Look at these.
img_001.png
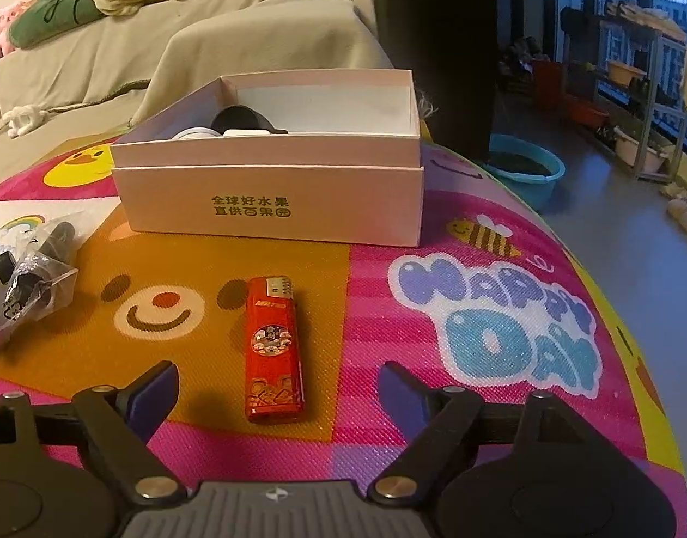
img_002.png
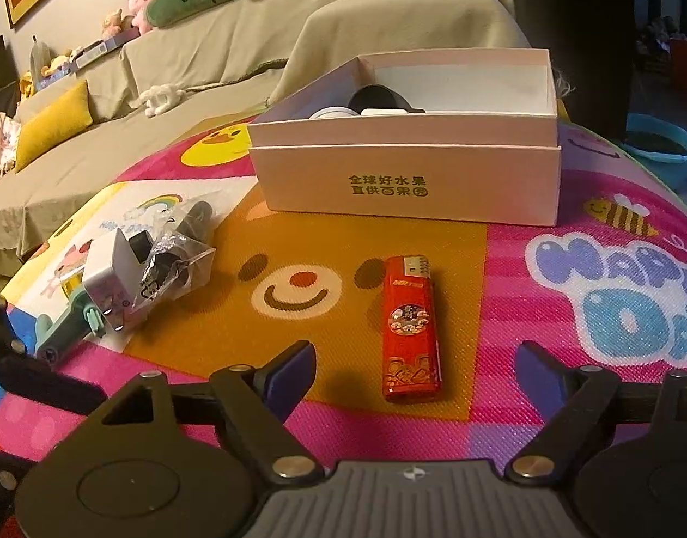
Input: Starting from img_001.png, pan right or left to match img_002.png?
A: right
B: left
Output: B
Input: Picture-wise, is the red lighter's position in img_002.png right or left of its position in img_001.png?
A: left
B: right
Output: B
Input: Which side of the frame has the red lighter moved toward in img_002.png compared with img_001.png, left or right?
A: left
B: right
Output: B
